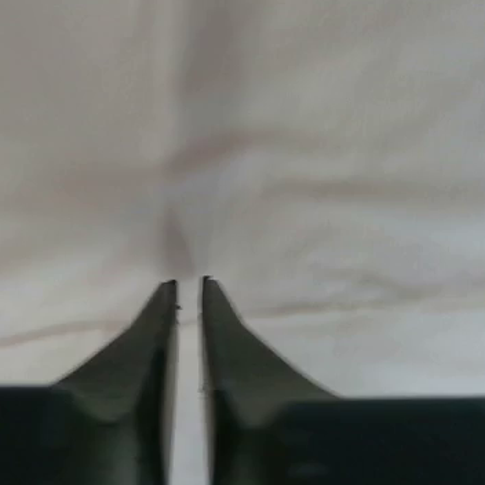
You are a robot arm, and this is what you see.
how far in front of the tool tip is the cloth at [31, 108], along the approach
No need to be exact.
3 cm
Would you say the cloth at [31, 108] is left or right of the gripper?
left
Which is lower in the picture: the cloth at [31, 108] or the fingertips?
the fingertips
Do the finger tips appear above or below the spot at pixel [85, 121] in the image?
below
